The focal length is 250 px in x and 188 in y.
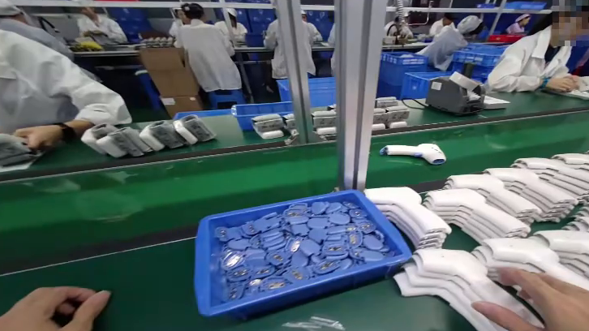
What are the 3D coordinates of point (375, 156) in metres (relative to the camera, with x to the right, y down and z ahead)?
(0.226, -0.034, 0.688)

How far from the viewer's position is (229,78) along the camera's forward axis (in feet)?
11.28

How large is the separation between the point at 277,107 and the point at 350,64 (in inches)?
26.73

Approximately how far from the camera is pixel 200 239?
0.35 m

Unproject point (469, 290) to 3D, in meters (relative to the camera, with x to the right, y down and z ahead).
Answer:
(0.205, 0.194, 0.237)

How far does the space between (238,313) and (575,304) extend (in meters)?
0.34

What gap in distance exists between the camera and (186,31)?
10.457ft

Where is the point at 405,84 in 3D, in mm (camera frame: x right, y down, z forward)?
(1034, -981, 2378)

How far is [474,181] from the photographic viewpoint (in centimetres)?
40.4

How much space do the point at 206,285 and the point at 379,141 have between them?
35.55 inches

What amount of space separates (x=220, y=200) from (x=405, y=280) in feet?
1.96

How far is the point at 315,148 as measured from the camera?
0.77 m

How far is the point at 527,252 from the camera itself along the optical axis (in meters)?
0.25

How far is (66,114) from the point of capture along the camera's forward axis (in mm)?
1115

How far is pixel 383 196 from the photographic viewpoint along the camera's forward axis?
1.333 ft

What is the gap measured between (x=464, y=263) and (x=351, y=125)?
280 millimetres

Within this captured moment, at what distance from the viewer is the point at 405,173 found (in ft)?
2.06
